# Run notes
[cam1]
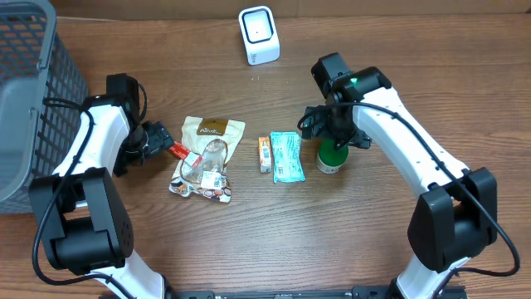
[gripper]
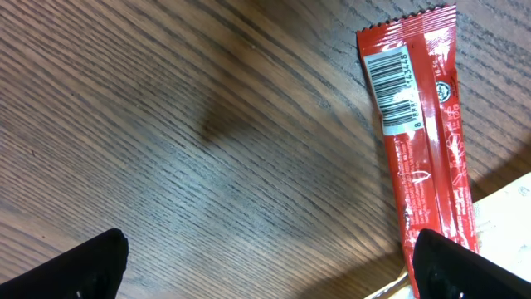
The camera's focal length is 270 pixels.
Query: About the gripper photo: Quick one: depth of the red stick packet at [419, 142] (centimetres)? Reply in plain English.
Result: Seen from the camera, the red stick packet at [419, 142] lies at a depth of 11.2 centimetres.
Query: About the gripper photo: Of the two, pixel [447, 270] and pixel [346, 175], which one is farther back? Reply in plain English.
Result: In terms of distance to the camera, between pixel [447, 270] and pixel [346, 175] the larger belongs to pixel [346, 175].
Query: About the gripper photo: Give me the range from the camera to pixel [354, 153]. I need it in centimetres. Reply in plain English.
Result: Pixel [354, 153] sits 12.4 centimetres from the camera.
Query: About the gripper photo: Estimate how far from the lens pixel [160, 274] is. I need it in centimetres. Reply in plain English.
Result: The camera is separated from pixel [160, 274] by 16.3 centimetres.
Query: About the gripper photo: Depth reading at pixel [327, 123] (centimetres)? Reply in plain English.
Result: Pixel [327, 123] sits 11.9 centimetres from the camera.
